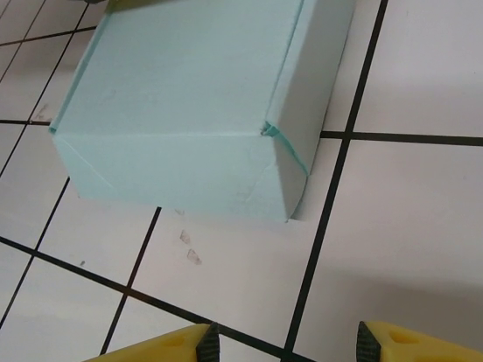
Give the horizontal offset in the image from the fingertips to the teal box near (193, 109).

For the teal box near (193, 109): 4.0cm to the left.

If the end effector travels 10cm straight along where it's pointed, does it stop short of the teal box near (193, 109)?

no

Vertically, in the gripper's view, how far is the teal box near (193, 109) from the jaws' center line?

4.6cm up relative to the gripper axis.

